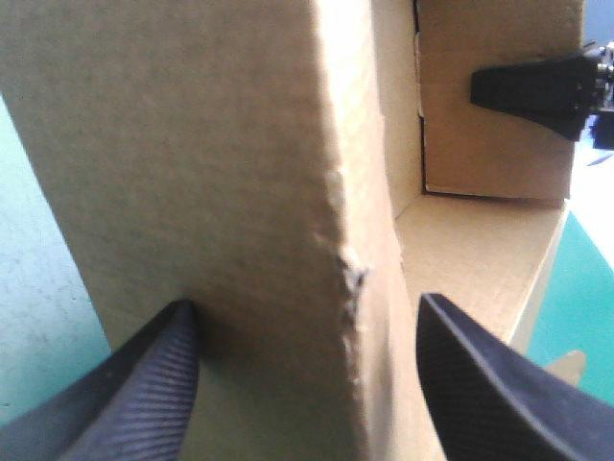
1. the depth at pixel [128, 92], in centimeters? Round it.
About 10 centimeters
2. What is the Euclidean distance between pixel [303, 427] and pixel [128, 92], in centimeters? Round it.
About 8 centimeters
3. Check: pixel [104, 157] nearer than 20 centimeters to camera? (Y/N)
Y
